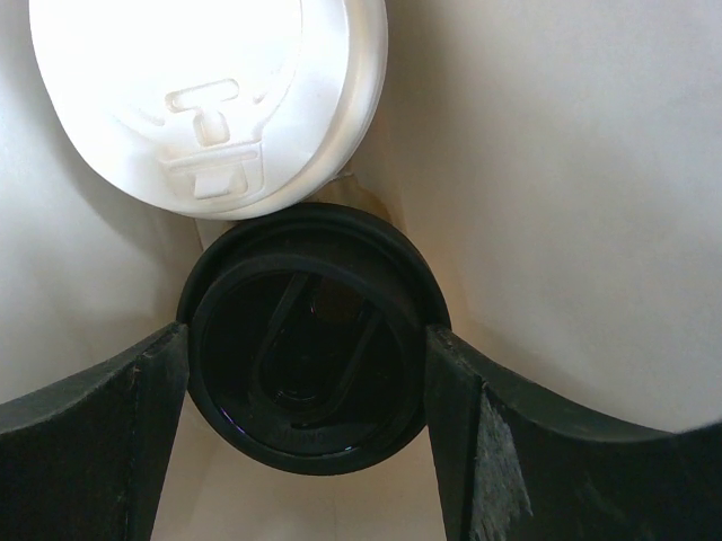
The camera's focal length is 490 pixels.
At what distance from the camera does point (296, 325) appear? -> 5.6 in
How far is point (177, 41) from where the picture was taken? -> 4.4 in
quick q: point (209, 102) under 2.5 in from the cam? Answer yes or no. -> no
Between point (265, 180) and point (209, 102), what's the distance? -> 0.9 in
